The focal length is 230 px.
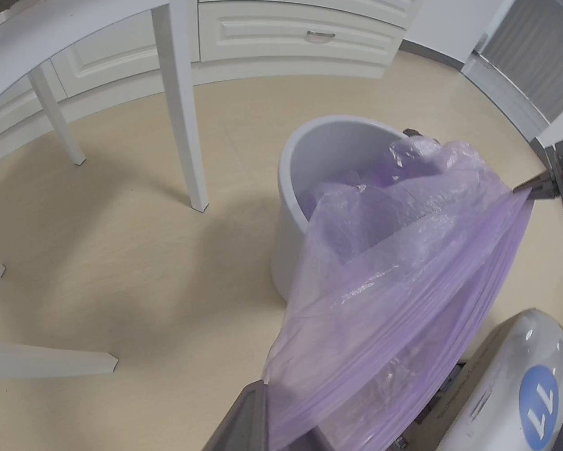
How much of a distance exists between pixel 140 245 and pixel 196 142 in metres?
0.219

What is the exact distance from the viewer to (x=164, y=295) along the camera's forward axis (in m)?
0.349

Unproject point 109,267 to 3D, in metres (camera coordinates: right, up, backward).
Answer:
(-0.315, -0.066, -0.353)

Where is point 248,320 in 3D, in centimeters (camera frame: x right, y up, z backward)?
(-5.3, -15.5, -35.4)

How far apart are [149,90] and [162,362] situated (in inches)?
29.83

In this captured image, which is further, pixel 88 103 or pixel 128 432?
pixel 88 103

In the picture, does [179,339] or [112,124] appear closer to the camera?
[179,339]

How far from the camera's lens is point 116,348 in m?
0.287

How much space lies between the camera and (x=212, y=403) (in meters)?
0.277

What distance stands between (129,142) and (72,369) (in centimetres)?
53.4

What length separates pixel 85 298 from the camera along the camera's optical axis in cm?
31.4

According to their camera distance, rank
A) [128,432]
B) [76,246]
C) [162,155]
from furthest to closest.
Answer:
[162,155]
[76,246]
[128,432]

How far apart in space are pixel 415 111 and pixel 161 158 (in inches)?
38.75

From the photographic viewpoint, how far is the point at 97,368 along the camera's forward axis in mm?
224

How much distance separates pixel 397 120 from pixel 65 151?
106.1cm

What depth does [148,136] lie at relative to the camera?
53.7 cm

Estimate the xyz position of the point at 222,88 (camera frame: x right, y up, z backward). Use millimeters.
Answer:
(-182, 451, -697)

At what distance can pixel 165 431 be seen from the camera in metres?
0.237

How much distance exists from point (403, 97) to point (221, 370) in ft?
3.923

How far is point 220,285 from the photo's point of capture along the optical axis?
1.236 feet

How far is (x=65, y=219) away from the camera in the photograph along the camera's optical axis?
0.382m

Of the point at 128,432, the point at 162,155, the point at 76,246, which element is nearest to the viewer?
the point at 128,432

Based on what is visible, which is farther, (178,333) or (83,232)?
(83,232)
